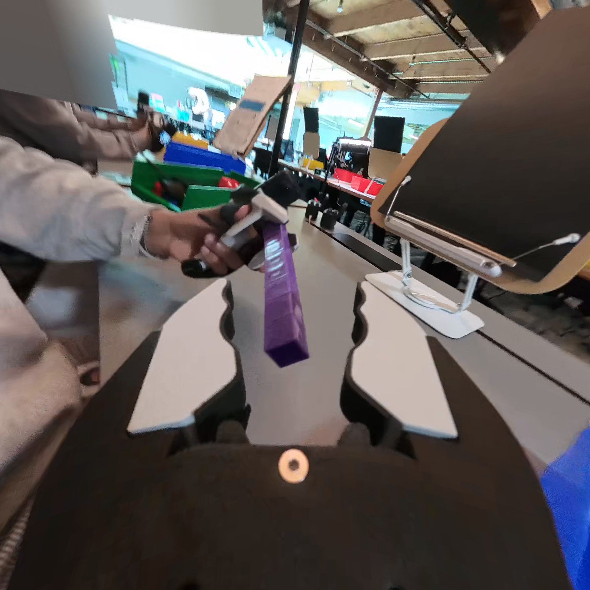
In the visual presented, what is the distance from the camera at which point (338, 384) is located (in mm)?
288

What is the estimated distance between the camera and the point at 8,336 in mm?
218

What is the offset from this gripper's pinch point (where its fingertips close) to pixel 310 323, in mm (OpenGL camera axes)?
(23, -50, -227)

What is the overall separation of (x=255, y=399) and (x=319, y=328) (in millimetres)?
156

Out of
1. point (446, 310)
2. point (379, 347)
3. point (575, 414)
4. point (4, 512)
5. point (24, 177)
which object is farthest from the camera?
point (446, 310)

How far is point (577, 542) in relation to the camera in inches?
4.35

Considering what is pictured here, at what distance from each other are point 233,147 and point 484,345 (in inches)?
52.95

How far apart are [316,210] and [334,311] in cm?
59.4

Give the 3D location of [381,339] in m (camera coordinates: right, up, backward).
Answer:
(0.031, -0.016, -0.089)

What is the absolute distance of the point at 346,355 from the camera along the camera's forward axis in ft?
1.09

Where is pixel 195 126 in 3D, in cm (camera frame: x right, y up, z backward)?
(-199.8, 339.3, -499.2)

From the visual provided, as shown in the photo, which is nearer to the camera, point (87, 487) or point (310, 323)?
point (87, 487)

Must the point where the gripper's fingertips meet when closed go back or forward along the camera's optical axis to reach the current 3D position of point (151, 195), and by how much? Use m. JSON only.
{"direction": "forward", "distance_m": 0.385}

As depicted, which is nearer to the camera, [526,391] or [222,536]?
[222,536]

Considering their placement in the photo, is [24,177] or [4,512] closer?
[4,512]

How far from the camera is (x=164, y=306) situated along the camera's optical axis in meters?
0.33

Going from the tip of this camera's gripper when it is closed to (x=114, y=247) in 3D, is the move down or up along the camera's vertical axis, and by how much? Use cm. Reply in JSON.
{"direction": "up", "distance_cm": 6.0}

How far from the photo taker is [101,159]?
86.7 centimetres

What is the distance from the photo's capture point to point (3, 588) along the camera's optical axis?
15.7 cm

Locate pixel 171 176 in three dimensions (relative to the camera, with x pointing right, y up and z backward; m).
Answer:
(-0.313, 0.302, -0.630)

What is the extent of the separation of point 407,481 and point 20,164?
45.9cm

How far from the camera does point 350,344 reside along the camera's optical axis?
0.36 meters

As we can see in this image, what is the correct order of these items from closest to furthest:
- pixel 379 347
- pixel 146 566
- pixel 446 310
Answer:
pixel 146 566 < pixel 379 347 < pixel 446 310

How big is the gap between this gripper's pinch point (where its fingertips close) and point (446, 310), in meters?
0.49

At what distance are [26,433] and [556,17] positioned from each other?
91.6 centimetres

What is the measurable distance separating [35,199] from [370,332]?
0.41 m

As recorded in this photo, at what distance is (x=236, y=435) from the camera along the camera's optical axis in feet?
0.19
